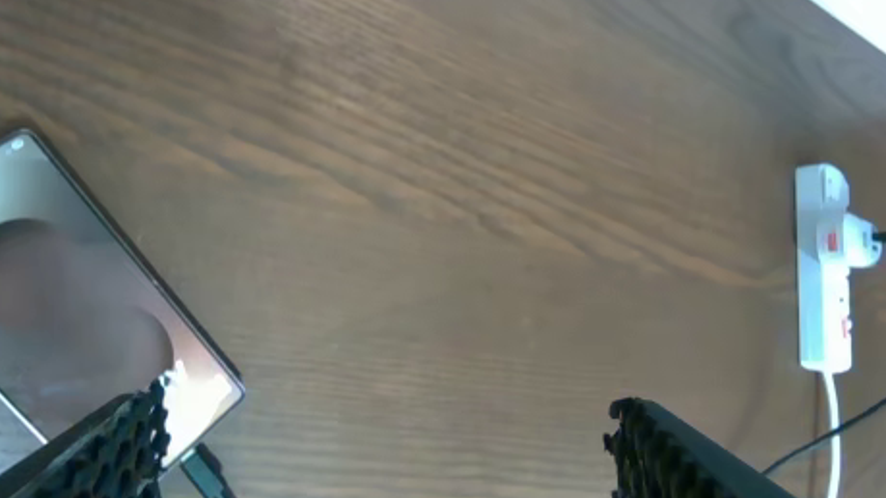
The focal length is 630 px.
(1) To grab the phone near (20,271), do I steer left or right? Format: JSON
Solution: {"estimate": "left"}
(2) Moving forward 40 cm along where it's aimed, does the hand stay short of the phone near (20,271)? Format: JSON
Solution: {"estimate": false}
